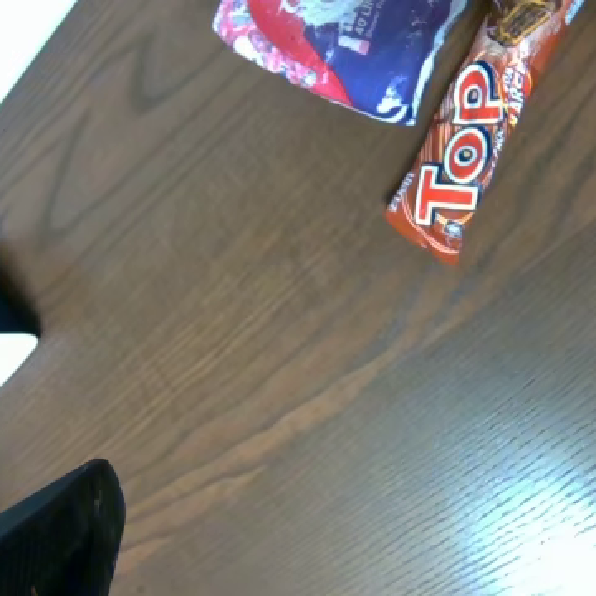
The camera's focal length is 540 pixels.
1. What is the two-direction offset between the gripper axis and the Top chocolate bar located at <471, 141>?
2.0 in to the right, 1.0 in up
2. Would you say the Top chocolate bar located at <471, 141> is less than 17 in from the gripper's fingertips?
yep
